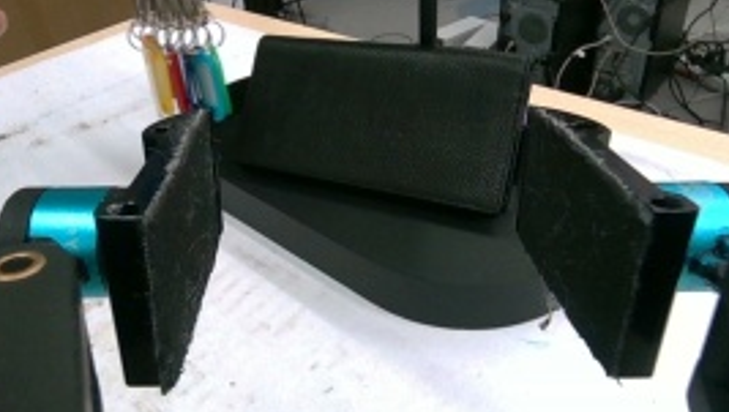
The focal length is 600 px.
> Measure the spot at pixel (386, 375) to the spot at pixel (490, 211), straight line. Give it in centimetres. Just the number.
12.0
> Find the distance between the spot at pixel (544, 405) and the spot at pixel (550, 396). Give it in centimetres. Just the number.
0.5
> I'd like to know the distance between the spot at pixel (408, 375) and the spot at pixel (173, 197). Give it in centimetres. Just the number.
20.6
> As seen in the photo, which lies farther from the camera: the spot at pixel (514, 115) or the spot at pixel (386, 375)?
spot at pixel (514, 115)
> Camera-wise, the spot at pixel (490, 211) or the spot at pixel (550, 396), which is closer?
spot at pixel (550, 396)
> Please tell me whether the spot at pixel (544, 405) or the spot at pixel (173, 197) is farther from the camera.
spot at pixel (544, 405)
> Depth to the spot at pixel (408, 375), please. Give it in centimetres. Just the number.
27.1
